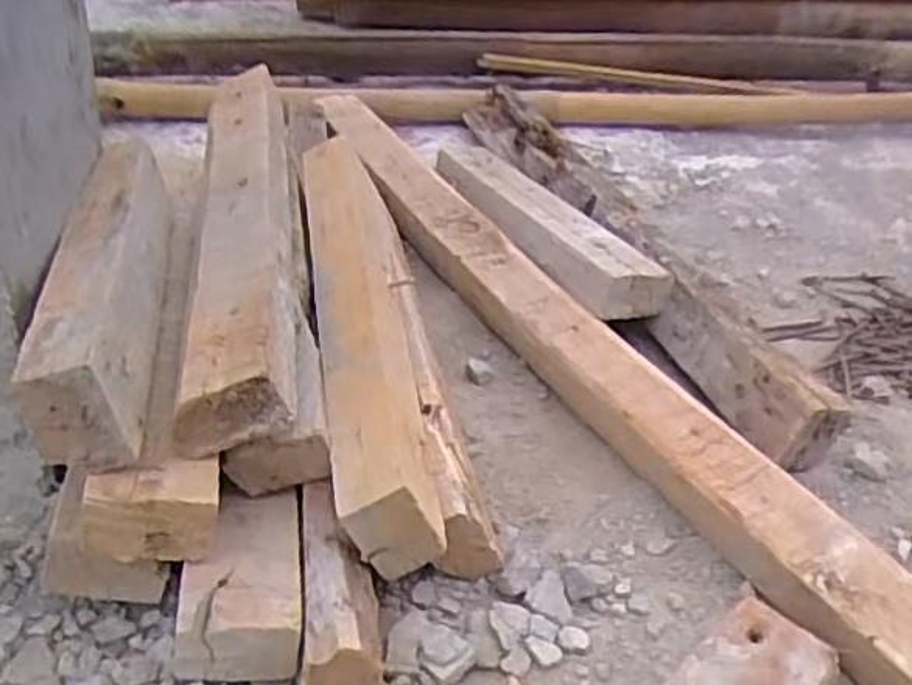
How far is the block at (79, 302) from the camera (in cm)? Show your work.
Edge pixels: (117, 142), (69, 463)
Actual size: about 17.3 cm
Apparent size = sqrt((117 - 69)^2 + (463 - 142)^2) = 325 px
Focal length: about 930 px
Depth = focal length * actual size / apparent size = 930 * 17.3 / 325 = 49.5 cm
